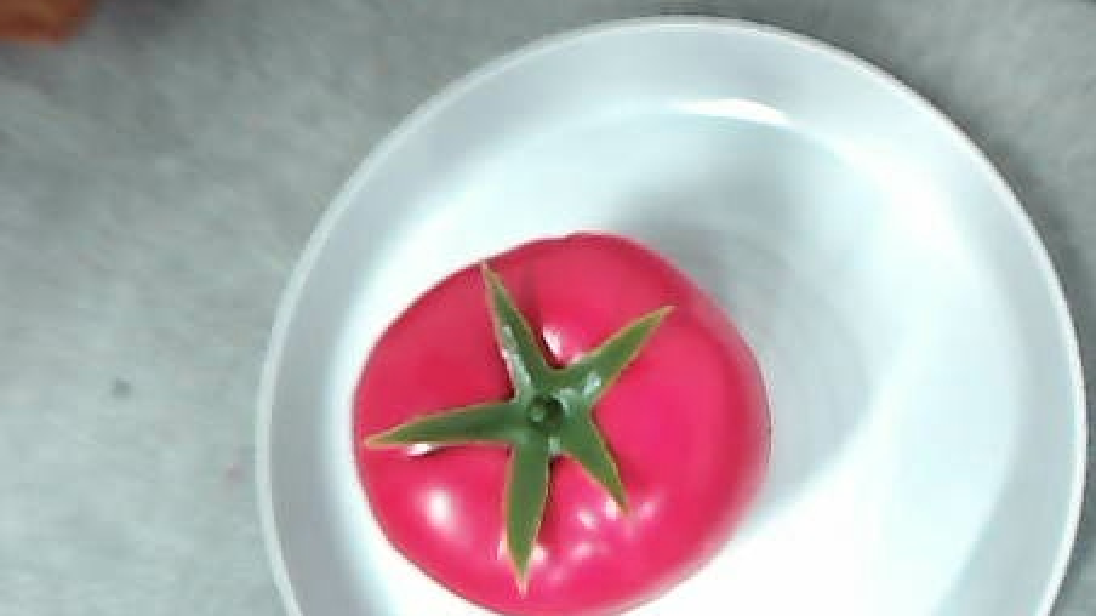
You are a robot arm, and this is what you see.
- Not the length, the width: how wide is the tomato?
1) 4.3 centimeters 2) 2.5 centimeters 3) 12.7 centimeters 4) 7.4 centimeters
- 4
